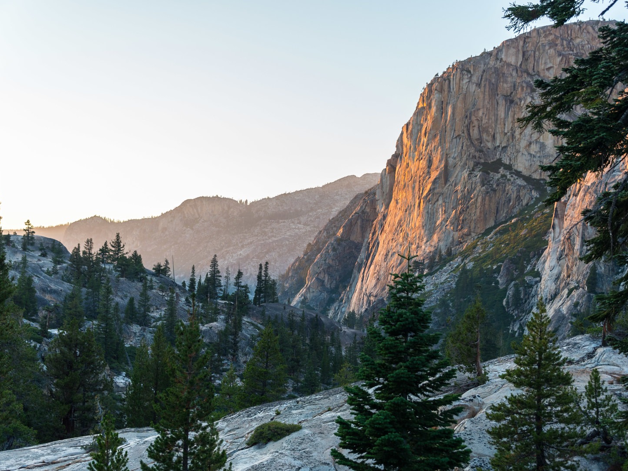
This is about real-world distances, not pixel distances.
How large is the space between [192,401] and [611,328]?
64.7ft

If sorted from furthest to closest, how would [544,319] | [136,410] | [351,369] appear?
1. [351,369]
2. [136,410]
3. [544,319]

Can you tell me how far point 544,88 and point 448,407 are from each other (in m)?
26.2

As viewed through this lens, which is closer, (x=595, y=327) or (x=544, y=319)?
(x=544, y=319)

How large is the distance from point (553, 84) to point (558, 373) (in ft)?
54.2

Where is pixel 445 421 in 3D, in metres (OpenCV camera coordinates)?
(4.99, 7.06, 17.78)

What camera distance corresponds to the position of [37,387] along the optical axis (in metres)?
45.9

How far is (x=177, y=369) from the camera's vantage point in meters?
24.3

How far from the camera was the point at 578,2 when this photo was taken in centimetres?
985

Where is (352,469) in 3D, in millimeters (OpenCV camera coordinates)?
(1500, 9085, 18162)

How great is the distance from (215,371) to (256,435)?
171 feet

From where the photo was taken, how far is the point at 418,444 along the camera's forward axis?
17.2 metres

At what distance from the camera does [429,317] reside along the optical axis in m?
18.2

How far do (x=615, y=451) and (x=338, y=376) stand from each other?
147ft

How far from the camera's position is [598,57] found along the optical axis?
30.7ft

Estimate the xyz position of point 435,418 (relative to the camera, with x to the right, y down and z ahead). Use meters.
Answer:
(4.58, 6.91, 17.69)

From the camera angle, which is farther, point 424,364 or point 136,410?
point 136,410

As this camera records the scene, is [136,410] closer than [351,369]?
Yes

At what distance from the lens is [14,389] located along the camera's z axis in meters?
40.3

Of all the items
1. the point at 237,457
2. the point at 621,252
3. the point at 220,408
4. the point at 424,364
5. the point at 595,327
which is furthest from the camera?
the point at 220,408

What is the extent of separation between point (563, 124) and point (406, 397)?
12533 mm

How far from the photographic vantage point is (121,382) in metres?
68.4

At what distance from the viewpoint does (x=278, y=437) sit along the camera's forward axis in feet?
94.6
